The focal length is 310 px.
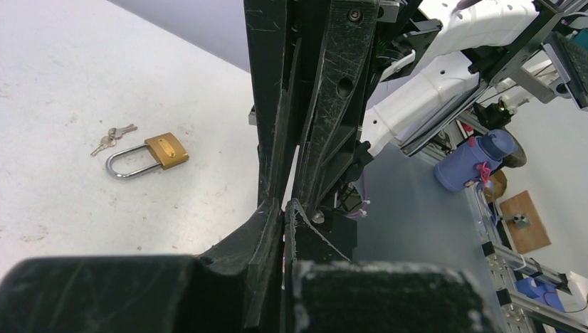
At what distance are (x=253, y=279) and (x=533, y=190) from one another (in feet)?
9.612

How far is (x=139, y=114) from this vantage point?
20.59 inches

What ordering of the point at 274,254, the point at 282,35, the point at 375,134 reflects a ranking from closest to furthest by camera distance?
the point at 274,254, the point at 282,35, the point at 375,134

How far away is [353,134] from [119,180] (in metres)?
0.379

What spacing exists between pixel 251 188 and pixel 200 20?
441mm

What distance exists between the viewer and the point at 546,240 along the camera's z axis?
6.917ft

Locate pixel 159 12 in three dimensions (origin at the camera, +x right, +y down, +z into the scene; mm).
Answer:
(-314, -358, 713)

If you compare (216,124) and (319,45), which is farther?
(216,124)

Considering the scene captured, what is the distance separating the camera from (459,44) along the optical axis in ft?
1.144

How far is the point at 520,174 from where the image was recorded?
97.46 inches

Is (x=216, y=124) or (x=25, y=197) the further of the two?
(x=216, y=124)

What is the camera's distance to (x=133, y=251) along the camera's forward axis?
39.2 cm

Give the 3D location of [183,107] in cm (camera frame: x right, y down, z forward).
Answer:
(-20.8, -11.1, 57.8)

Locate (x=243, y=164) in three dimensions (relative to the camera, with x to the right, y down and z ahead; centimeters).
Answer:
(-9.1, -0.3, 56.1)

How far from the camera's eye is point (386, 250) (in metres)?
0.602

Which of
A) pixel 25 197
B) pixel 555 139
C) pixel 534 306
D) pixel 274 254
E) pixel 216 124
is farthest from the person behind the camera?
pixel 555 139

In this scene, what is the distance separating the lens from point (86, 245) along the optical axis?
0.372 meters

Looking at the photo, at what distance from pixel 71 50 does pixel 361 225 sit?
0.621m

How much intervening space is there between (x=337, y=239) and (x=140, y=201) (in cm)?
33.3

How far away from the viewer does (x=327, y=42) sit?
0.152 meters

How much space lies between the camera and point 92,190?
0.414 m

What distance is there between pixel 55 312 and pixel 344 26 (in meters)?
0.152

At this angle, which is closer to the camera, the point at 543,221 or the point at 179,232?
the point at 179,232
